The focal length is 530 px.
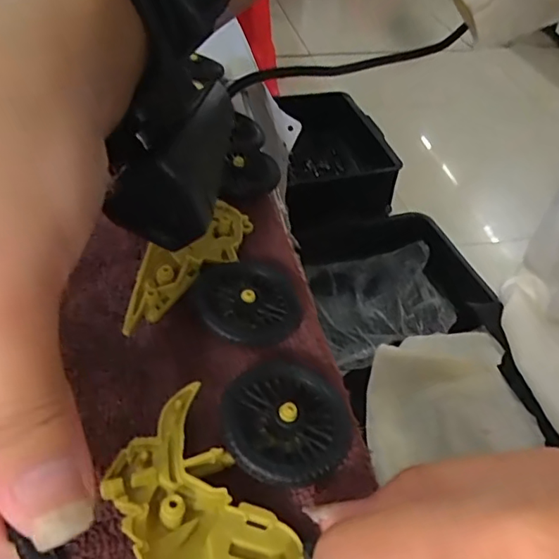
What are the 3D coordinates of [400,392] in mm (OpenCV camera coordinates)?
(73, 68, 322)

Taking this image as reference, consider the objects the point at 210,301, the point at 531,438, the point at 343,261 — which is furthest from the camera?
the point at 343,261

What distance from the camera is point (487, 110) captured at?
1.573 metres

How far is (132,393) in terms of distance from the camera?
171 mm

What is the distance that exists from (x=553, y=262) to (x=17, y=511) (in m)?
0.293

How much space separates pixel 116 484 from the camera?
0.436 ft

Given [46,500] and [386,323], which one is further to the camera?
[386,323]

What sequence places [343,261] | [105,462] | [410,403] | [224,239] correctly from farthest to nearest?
[343,261] > [410,403] > [224,239] > [105,462]

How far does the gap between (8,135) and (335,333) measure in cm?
88.9

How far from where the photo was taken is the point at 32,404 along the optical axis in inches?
4.19

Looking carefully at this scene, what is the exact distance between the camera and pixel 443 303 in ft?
3.336

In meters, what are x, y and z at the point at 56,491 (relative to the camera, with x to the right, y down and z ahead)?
(-0.043, 0.041, 0.104)

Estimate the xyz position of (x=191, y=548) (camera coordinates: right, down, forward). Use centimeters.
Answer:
(-2.2, 6.7, 13.3)

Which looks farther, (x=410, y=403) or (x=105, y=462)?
(x=410, y=403)

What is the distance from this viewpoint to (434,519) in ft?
0.315

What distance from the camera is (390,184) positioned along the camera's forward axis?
41.51 inches

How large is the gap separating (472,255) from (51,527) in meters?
1.528

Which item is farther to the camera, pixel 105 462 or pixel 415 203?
pixel 415 203

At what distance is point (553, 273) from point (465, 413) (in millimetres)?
97

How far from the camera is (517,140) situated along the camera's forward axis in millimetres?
1687

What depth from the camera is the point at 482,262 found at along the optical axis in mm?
1499

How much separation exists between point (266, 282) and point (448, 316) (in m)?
0.876

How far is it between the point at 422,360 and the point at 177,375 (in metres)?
0.186
